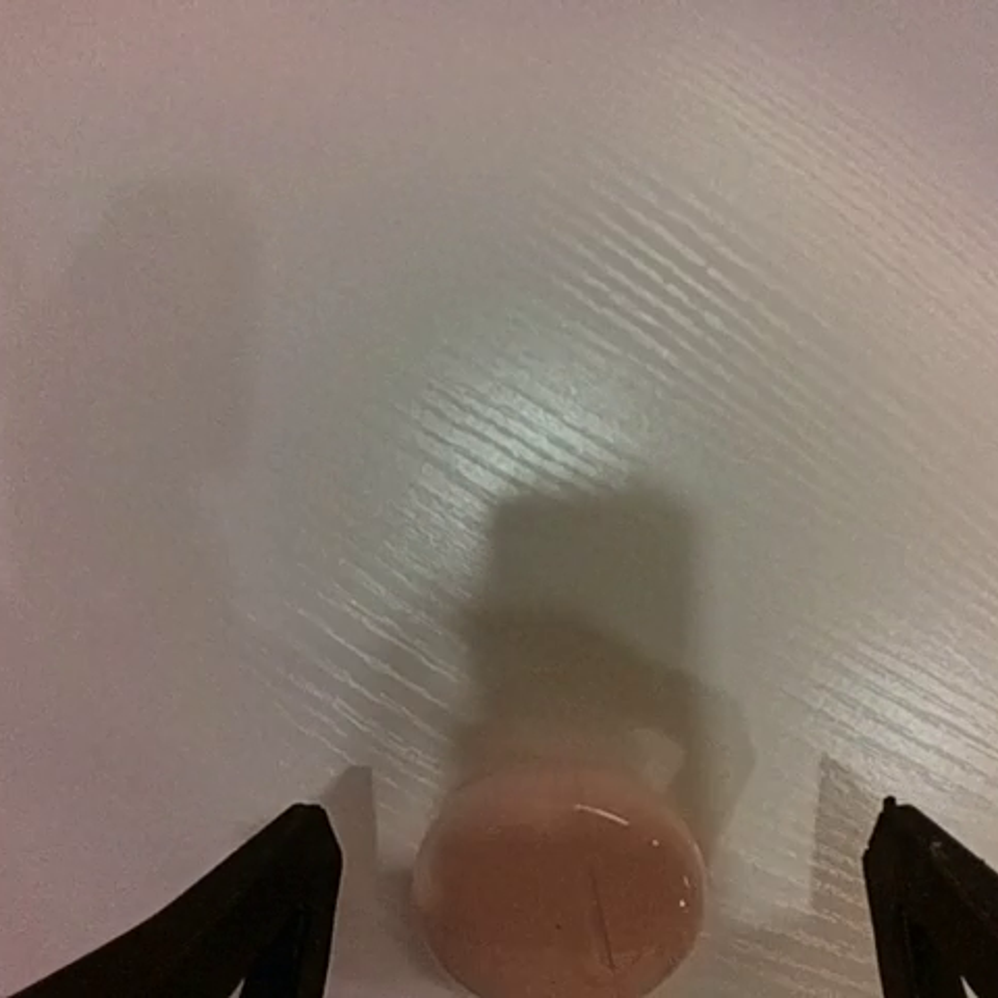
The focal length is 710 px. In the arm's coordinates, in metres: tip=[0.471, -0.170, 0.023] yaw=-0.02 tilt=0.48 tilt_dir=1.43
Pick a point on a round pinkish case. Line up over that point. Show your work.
Round pinkish case: pixel (560, 901)
Going straight down, the gripper lands at: (600, 843)
Gap right in the picture ~ -0.006 m
Gap up in the picture ~ -0.009 m
Picture right, in the arm's axes = (cos(yaw), sin(yaw)) = (cos(-0.02), sin(-0.02)) = (1.000, -0.020)
Picture up, in the arm's axes = (-sin(yaw), cos(yaw)) = (0.020, 1.000)
Move = gap right * picture right + gap up * picture up = -0.006 * (1.000, -0.020) + (-0.009) * (0.020, 1.000) = (-0.006, -0.009) m
New position = tip + move = (0.471, -0.170) + (-0.006, -0.009) = (0.465, -0.179) m
Length of the move = sqrt((-0.006)**2 + (-0.009)**2) = 0.011 m
Lined up to begin with (within 0.02 m)? 0.011 < 0.02, so yes
